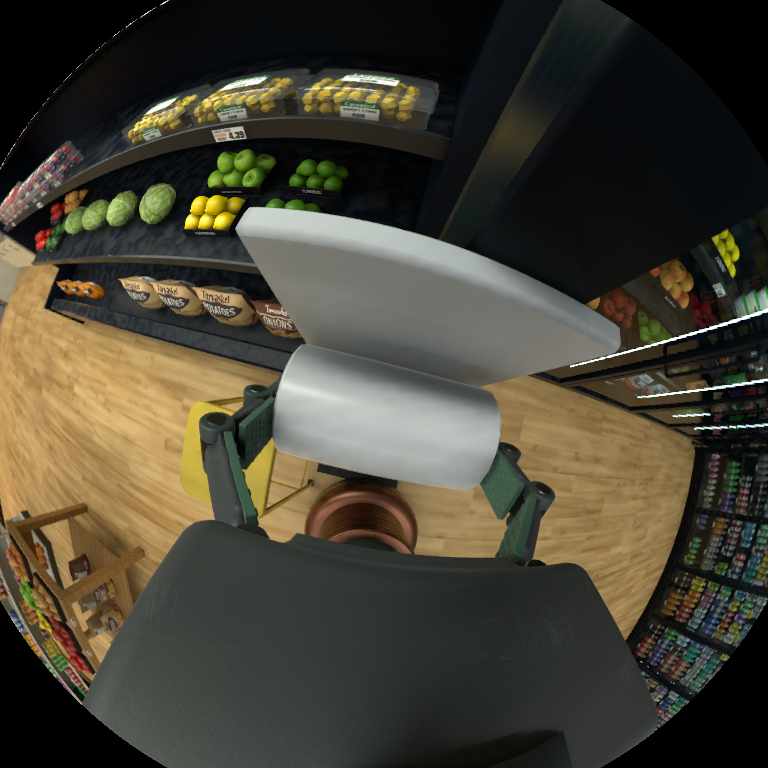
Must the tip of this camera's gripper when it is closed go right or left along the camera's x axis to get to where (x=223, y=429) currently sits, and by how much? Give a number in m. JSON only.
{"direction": "left", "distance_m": 0.063}

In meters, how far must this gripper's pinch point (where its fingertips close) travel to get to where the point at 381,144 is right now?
0.386

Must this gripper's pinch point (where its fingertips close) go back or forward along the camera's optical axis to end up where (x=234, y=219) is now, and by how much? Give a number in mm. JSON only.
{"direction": "forward", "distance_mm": 375}

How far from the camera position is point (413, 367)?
0.187m

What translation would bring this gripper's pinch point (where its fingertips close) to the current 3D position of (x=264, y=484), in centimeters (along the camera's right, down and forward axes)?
(-29.9, 22.7, 41.7)

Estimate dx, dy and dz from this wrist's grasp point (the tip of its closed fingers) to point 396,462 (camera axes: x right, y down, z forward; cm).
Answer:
(0.6, 1.7, -3.6)

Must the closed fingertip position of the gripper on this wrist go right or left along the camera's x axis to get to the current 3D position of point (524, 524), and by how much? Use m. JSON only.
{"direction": "right", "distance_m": 0.052}

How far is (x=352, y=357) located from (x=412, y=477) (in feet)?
0.245

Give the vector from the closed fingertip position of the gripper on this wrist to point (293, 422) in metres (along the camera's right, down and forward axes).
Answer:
(-0.045, -0.005, -0.044)

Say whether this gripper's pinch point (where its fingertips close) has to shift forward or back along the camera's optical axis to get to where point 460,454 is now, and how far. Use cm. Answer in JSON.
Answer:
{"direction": "back", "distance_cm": 3.8}

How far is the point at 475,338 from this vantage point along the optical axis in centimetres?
10.5

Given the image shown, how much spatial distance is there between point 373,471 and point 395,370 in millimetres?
57

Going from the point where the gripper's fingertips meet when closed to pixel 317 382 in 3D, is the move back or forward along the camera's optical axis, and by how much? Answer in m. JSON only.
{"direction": "back", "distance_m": 0.041}

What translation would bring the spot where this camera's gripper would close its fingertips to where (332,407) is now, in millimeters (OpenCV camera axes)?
(-25, -12, -43)

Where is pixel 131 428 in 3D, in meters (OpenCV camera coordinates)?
(-1.568, 0.276, 1.104)

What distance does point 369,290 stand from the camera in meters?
0.086

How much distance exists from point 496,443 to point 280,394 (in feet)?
0.378

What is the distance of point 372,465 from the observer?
13.5 centimetres

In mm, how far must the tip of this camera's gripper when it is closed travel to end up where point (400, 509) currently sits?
1026

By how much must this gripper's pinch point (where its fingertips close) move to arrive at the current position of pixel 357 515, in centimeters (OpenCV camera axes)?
(-9.7, 45.7, 71.9)
